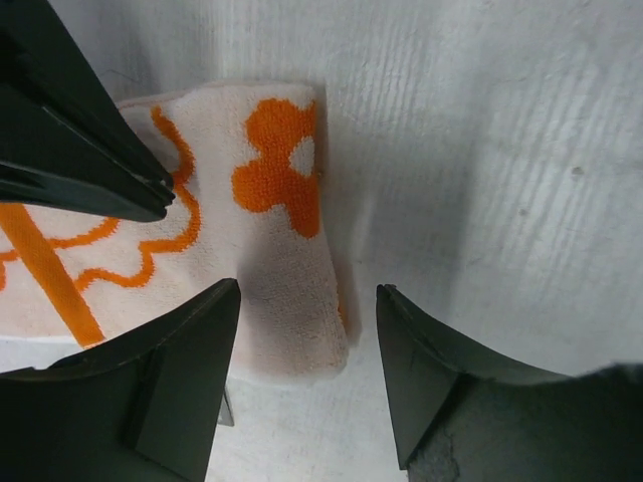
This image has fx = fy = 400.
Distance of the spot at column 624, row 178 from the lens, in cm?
12.4cm
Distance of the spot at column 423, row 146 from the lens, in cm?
13.9cm
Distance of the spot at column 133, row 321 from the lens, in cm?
20.0cm
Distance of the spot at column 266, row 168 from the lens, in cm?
13.9cm
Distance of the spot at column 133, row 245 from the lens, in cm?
17.9cm
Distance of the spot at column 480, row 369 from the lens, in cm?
7.2cm
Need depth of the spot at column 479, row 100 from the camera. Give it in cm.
12.9cm
